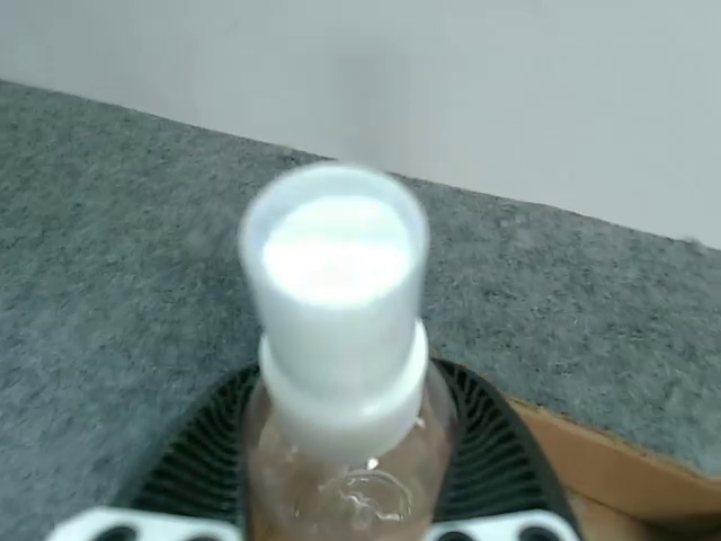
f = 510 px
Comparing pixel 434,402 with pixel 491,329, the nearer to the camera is pixel 434,402.
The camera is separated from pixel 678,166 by 9.5 in.
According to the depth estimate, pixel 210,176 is 12.0 in from the camera.
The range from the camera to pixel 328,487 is 3.8 in.
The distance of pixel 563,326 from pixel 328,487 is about 6.6 in.
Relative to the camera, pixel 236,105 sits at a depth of 12.5 in.
